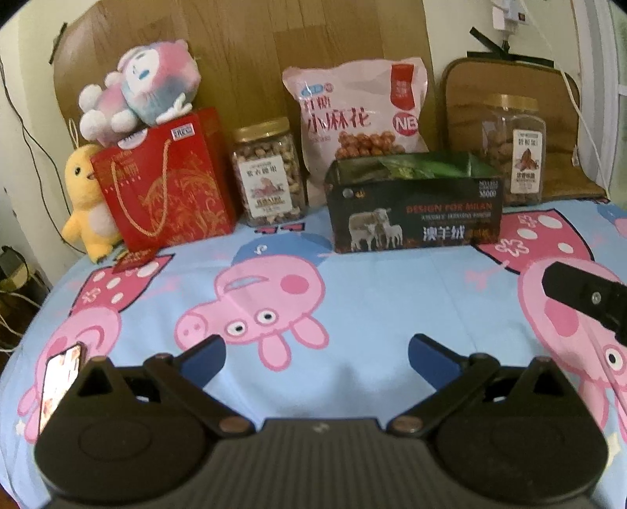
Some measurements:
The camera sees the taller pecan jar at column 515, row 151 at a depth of 32 centimetres.
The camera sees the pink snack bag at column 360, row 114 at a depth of 39 centimetres.
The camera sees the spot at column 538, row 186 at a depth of 34 centimetres.
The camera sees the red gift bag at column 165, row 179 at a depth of 35 centimetres.
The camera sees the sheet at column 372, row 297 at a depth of 27 centimetres.
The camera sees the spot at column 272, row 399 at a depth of 20 centimetres.
